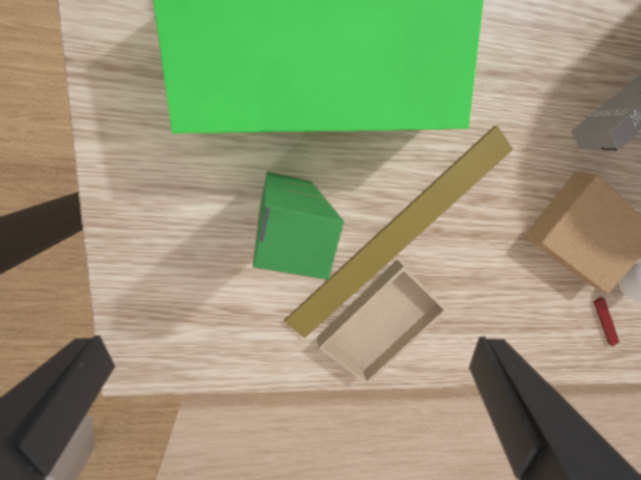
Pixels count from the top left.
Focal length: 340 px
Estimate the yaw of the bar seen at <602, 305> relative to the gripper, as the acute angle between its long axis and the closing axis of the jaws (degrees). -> roughly 58 deg
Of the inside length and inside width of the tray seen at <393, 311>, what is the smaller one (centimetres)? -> roughly 6 cm
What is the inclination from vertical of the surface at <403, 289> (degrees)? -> roughly 90 deg
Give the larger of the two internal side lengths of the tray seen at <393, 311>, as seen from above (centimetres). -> roughly 10 cm
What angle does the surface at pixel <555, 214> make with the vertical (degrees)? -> roughly 1 deg
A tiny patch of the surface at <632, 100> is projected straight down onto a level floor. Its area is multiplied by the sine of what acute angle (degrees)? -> roughly 0 deg
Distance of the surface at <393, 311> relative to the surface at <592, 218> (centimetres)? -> roughly 20 cm
